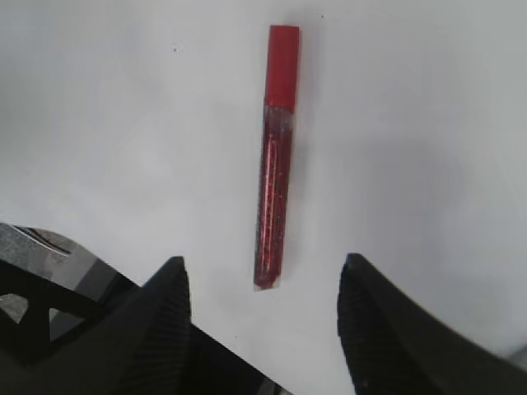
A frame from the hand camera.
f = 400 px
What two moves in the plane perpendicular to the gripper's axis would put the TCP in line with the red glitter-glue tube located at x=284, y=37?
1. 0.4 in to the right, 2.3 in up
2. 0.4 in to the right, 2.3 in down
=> 1. 0.4 in to the right, 2.3 in up
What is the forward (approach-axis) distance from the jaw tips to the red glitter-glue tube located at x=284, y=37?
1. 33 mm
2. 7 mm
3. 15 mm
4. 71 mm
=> 4. 71 mm
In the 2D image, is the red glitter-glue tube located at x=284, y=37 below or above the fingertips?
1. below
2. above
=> 2. above
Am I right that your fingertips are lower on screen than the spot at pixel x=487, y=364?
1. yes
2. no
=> 2. no
